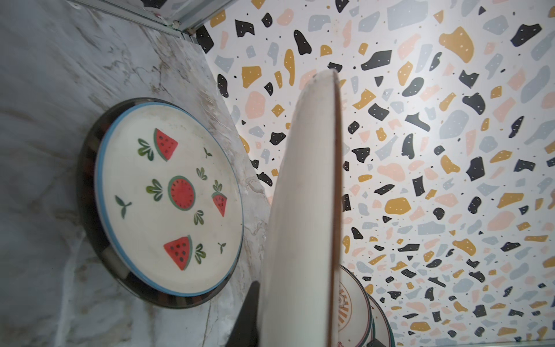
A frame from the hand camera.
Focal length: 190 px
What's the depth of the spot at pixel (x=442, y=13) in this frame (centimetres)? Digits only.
36.9
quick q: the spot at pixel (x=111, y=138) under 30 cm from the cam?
yep
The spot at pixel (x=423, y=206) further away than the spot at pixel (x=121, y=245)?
yep
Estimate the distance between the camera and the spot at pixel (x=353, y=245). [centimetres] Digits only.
62.0
